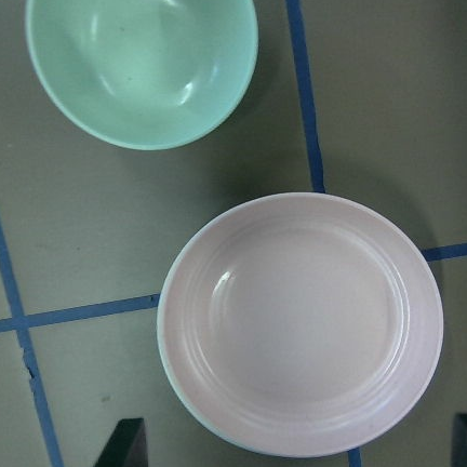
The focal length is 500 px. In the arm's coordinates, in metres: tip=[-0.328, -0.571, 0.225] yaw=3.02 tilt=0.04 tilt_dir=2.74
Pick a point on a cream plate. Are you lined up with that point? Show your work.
Cream plate: pixel (301, 323)
Going straight down, the gripper lands at: (262, 286)
Gap right in the picture ≈ 0.029 m
Gap up in the picture ≈ -0.031 m
Picture right, in the arm's axes = (cos(yaw), sin(yaw)) = (cos(3.02), sin(3.02)) = (-0.993, 0.121)
Picture up, in the arm's axes = (-sin(yaw), cos(yaw)) = (-0.121, -0.993)
Move = gap right × picture right + gap up × picture up = 0.029 × (-0.993, 0.121) + (-0.031) × (-0.121, -0.993) = (-0.025, 0.034) m
Goal = tip + move = (-0.328, -0.571) + (-0.025, 0.034) = (-0.353, -0.537) m
Distance to move = √((-0.025)² + 0.034²) = 0.042 m
Lined up (within 0.02 m)? 0.042 ≥ 0.02, so no
